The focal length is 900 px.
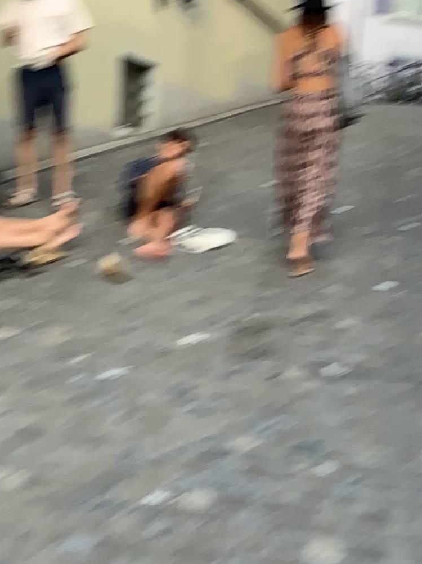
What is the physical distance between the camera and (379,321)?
456cm

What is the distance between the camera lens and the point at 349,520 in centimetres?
255

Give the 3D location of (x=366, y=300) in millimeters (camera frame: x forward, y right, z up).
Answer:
(4907, 858, -102)

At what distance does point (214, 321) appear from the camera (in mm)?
4249

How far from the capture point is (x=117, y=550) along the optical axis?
90.6 inches

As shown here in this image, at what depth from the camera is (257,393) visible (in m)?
3.45

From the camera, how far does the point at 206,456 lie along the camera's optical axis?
2.88 metres

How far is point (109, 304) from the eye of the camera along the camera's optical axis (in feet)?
14.1

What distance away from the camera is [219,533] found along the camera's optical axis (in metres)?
2.40

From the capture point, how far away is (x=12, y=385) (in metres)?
3.31
